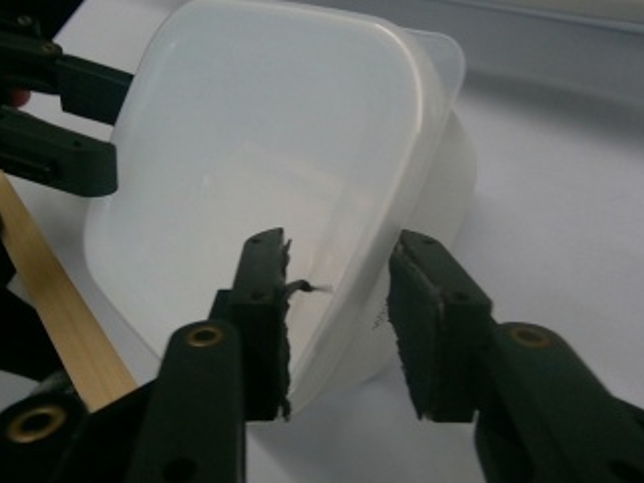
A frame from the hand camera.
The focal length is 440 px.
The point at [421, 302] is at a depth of 0.077 m.
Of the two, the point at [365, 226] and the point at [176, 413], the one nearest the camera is the point at [176, 413].
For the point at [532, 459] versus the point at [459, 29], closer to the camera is the point at [532, 459].
